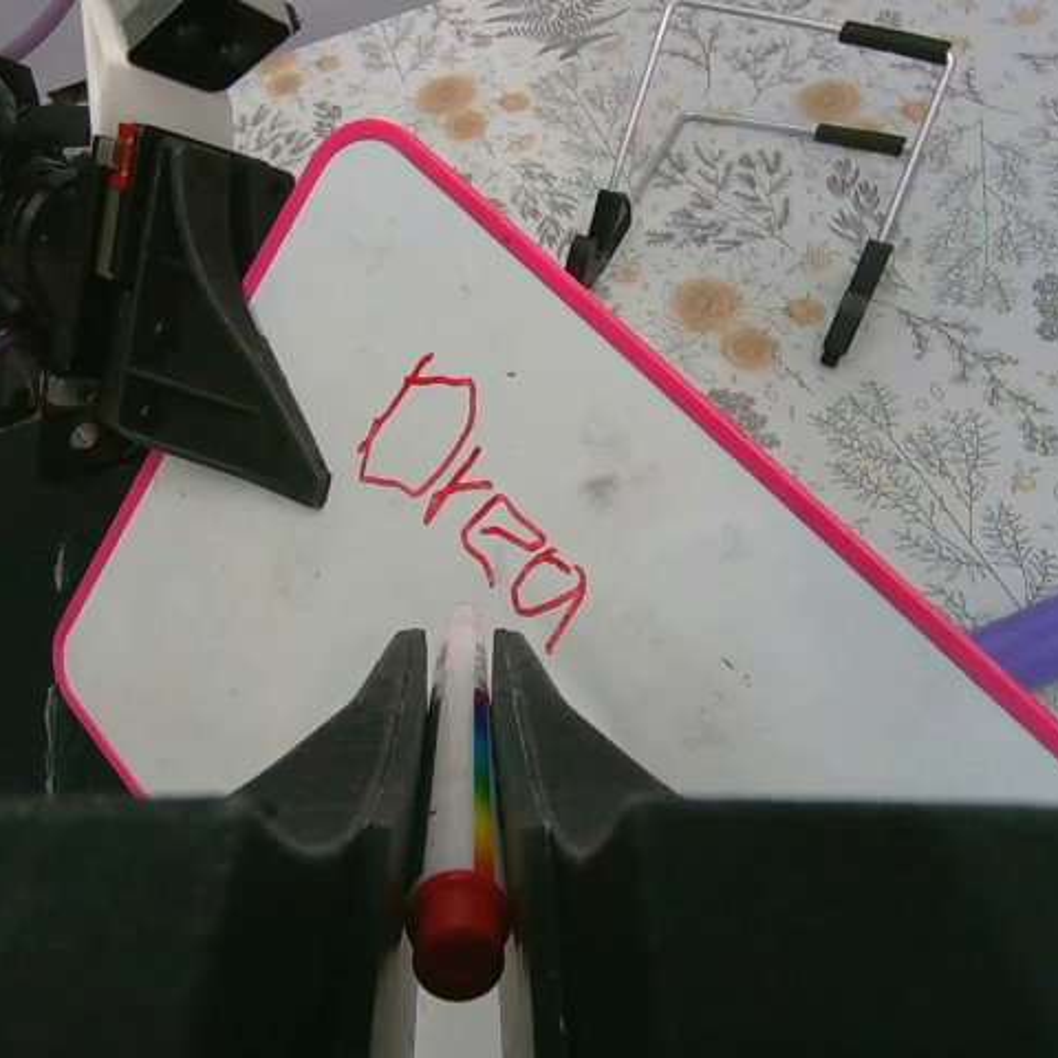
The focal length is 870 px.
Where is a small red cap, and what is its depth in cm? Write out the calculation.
Position in the image: (459, 915)
Edges: (458, 871), (458, 999)
Size in the image = 999 - 871 = 128 px
True size ≈ 1.2 cm
Distance = focal length × true size / size in the image = 870 × 1.2 / 128 = 8.2 cm
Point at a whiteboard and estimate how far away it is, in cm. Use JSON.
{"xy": [532, 472], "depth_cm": 25.2}
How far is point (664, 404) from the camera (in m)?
0.233
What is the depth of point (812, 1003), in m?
0.030
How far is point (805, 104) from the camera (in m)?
0.554
